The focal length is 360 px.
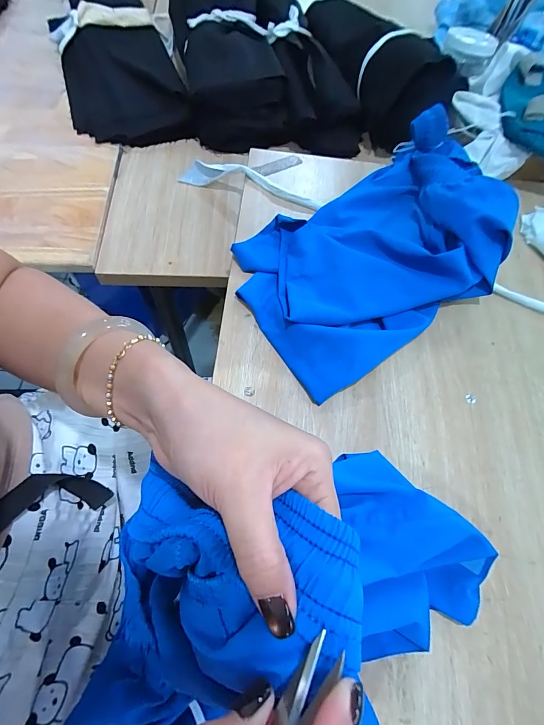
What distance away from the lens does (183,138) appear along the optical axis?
639 millimetres

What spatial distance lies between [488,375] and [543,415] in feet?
0.238

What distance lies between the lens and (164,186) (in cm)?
60.5

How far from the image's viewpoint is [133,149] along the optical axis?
2.069 feet

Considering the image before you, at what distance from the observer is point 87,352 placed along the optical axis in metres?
0.220

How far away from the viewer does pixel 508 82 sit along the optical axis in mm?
578

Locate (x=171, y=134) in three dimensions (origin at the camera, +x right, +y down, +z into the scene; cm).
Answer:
(-17.8, -40.5, 63.6)

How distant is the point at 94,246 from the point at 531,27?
85.8cm

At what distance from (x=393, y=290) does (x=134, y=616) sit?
408 mm

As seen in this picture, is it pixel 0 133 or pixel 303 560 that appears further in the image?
pixel 0 133

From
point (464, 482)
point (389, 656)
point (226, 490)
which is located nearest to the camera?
point (226, 490)

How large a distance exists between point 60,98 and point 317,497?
0.842 m

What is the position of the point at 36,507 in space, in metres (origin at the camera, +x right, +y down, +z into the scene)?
(-0.192, 0.119, 0.292)

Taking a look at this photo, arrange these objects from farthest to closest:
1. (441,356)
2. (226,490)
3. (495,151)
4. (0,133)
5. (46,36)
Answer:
1. (46,36)
2. (0,133)
3. (495,151)
4. (441,356)
5. (226,490)

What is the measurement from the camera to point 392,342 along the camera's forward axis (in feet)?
1.351

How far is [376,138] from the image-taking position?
68.4cm

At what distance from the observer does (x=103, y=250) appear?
52.4cm

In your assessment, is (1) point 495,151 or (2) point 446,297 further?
(1) point 495,151

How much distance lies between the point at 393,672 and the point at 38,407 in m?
0.409

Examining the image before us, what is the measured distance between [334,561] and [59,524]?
0.851 ft

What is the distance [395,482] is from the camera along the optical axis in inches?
13.19

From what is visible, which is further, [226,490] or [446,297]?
[446,297]

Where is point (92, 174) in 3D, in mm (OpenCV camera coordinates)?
(-287, -300, 571)
